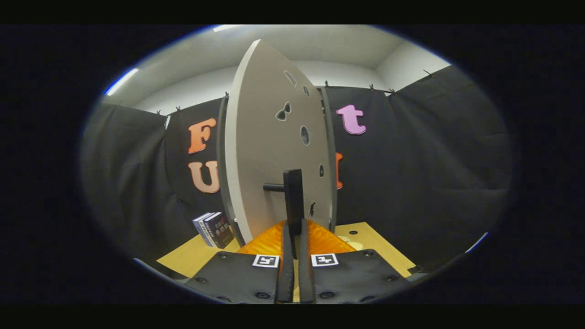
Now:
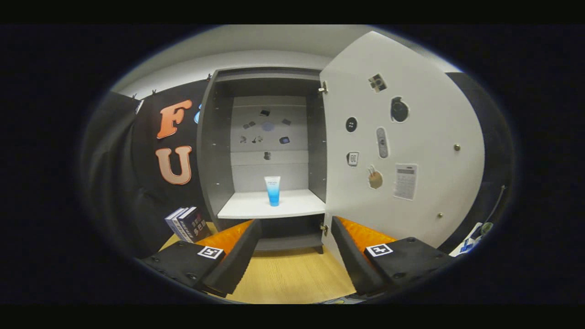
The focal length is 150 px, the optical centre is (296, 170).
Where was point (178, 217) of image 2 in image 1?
[204, 220]
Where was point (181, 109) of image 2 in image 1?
[207, 127]
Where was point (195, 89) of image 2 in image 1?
[218, 107]
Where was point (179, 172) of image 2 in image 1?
[209, 183]
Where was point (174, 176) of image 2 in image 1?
[205, 185]
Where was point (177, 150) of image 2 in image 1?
[207, 164]
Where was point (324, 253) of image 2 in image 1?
hidden
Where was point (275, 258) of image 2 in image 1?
hidden
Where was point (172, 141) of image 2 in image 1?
[203, 156]
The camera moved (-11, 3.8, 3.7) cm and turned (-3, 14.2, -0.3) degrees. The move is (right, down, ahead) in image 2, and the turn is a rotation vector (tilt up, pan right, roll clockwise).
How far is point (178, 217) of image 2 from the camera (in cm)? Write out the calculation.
Same point in image 1: (204, 220)
Lens distortion: too large to triangulate
Estimated depth ~ 43.3 cm
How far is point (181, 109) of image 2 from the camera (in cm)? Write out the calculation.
Same point in image 1: (207, 127)
Lens distortion: too large to triangulate
Estimated depth ~ 70.7 cm
